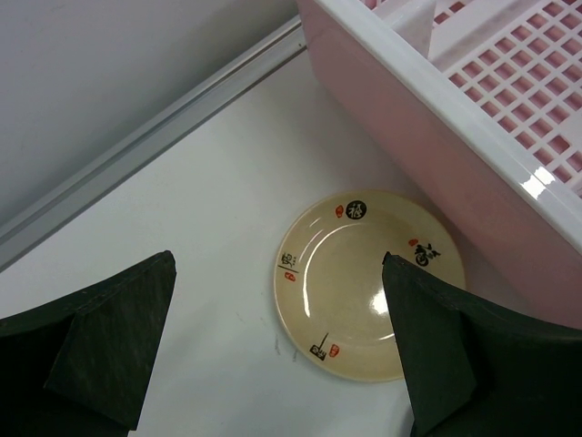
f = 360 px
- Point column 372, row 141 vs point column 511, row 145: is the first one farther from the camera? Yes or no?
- Yes.
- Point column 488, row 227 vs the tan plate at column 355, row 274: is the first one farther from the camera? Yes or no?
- No.
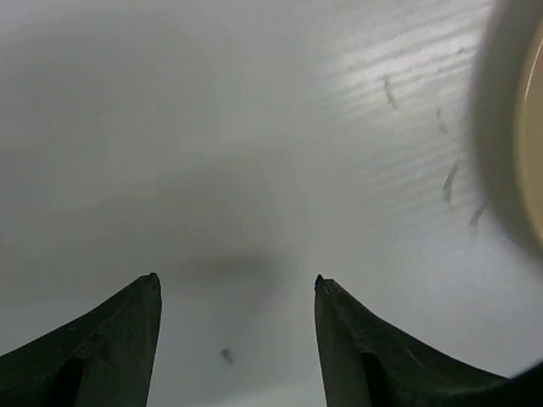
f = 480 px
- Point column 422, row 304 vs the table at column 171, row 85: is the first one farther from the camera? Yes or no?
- Yes.
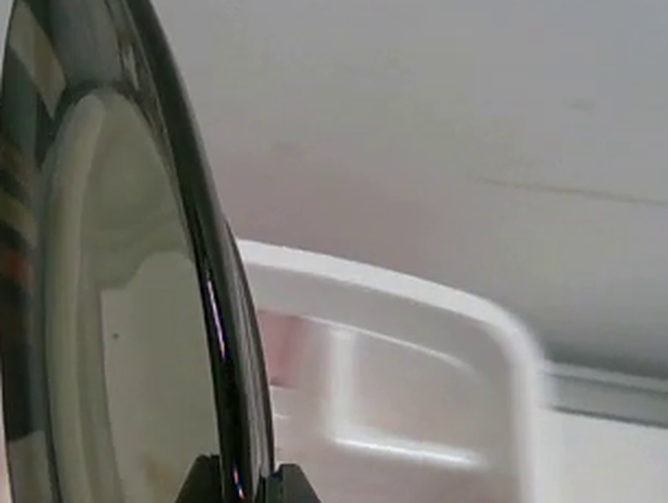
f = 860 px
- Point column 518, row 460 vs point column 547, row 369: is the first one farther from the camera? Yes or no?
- No.
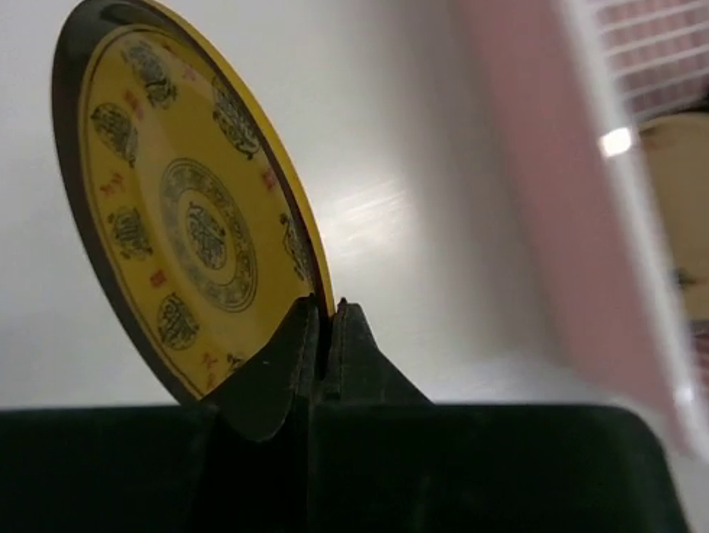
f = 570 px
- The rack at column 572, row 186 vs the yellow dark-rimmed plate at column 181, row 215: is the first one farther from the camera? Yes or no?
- Yes.
